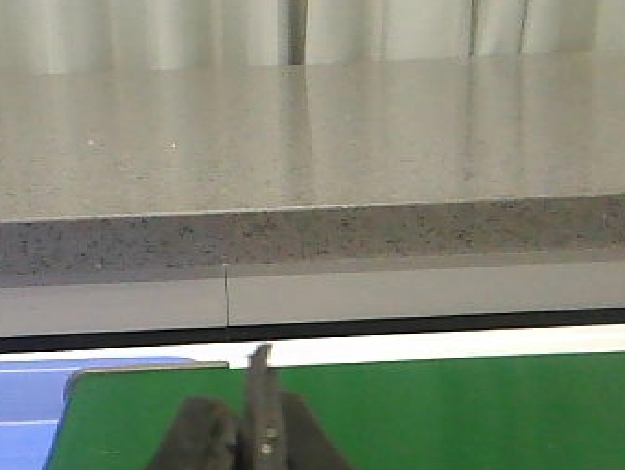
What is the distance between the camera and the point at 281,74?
1.146 meters

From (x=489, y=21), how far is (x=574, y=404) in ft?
2.945

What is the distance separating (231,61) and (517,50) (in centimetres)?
38.6

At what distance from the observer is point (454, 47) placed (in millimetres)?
1246

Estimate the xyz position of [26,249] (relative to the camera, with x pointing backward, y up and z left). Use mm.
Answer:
(-589, -10, 190)

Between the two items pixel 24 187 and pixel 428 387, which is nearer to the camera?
pixel 428 387

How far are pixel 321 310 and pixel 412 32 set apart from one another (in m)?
0.684

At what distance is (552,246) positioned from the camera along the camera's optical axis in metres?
0.624

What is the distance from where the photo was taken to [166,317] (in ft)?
2.043

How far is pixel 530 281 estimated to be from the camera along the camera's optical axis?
63.3 centimetres

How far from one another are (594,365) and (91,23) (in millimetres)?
893

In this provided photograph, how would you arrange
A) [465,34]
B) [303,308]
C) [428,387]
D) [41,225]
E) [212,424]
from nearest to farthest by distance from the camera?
[212,424] → [428,387] → [41,225] → [303,308] → [465,34]

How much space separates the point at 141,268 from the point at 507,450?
30.7 centimetres

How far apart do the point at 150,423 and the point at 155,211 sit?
230mm

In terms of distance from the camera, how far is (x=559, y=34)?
1251 millimetres

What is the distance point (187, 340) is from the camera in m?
0.632

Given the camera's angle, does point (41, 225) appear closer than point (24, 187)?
Yes

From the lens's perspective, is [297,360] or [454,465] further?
[297,360]

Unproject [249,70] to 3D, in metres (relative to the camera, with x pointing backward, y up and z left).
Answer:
(-1.181, 0.215, 0.082)

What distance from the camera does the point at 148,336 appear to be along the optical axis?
628mm

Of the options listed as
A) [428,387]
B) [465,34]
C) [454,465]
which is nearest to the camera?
[454,465]

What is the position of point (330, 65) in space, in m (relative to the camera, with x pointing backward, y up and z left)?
(-1.213, 0.226, -0.024)

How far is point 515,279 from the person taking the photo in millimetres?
631
